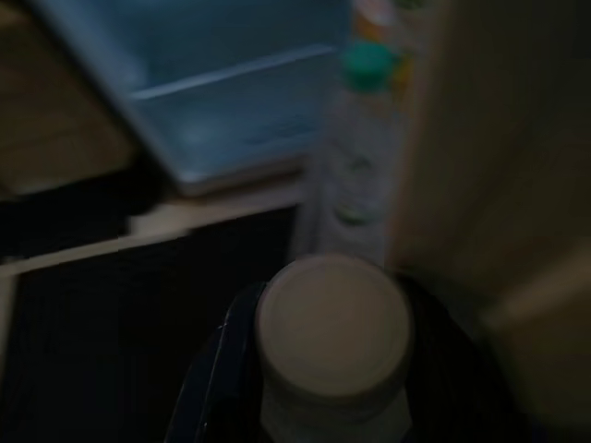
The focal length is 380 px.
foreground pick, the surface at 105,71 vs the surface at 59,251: surface at 105,71
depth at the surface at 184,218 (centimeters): 85
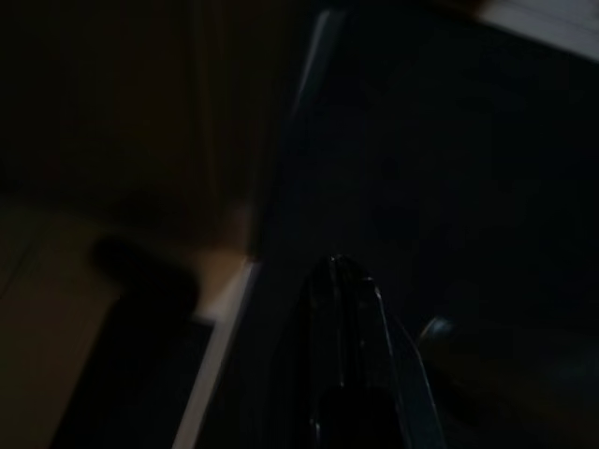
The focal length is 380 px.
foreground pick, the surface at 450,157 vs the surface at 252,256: surface at 252,256
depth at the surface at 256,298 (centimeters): 73
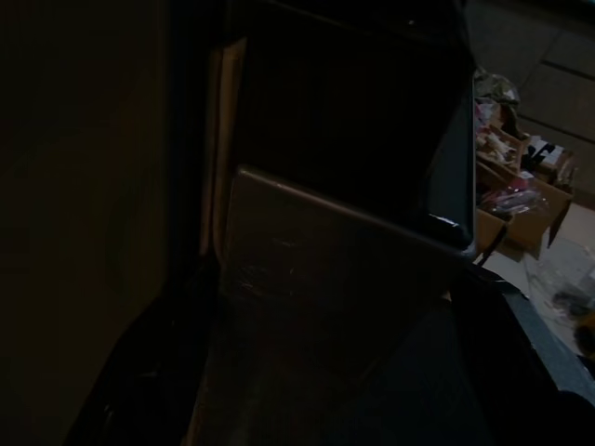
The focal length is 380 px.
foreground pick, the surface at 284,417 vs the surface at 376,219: surface at 376,219
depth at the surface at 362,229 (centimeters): 8
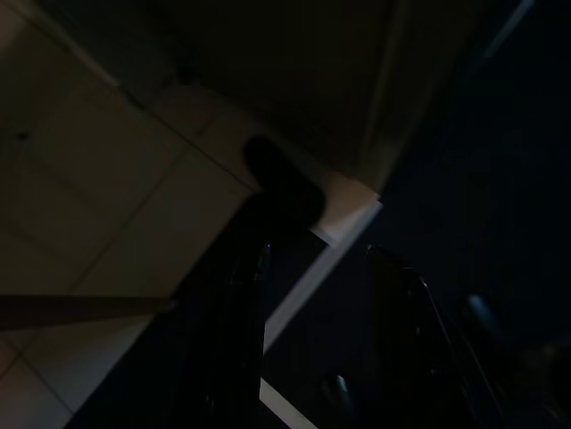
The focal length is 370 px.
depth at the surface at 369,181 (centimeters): 68
